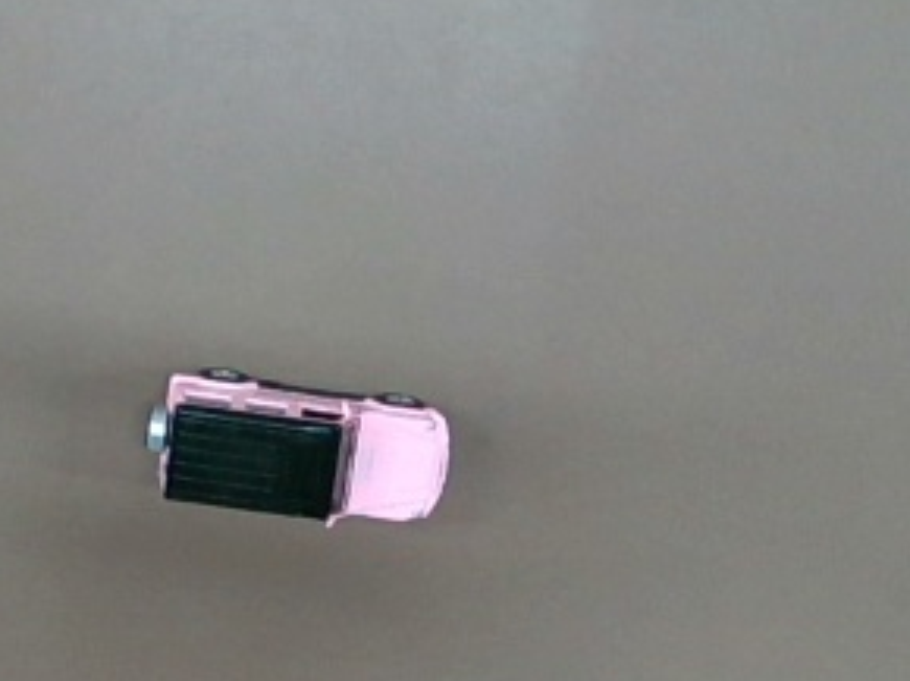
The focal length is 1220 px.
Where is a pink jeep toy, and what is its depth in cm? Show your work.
Pixel: (271, 447)
Endpoints: (147, 426), (442, 469)
Size in pixels = √((442 - 147)² + (469 - 426)²) = 298 px
True size ≈ 12.9 cm
Distance = focal length · true size / size in pixels = 1220 · 12.9 / 298 = 52.8 cm
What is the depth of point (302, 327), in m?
0.550
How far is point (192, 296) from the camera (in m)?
0.549
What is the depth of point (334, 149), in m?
0.539
